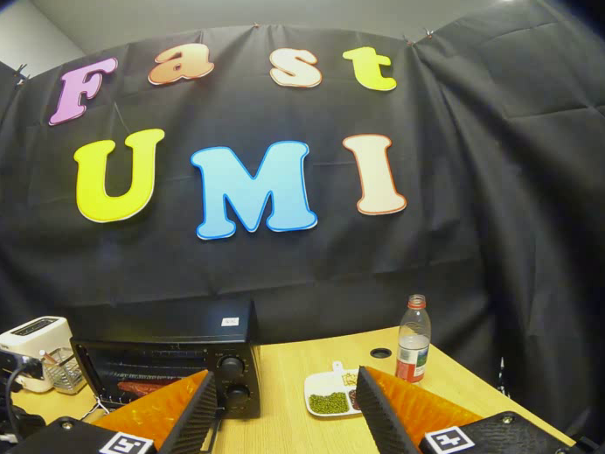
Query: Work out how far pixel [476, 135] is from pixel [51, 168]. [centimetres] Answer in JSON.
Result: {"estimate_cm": 136.7}
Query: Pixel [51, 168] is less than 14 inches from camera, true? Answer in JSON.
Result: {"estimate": false}
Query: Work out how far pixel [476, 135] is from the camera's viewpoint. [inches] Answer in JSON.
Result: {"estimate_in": 29.2}
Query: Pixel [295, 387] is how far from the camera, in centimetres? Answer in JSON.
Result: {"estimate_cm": 46.5}
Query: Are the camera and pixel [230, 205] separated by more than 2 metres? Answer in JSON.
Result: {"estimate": false}
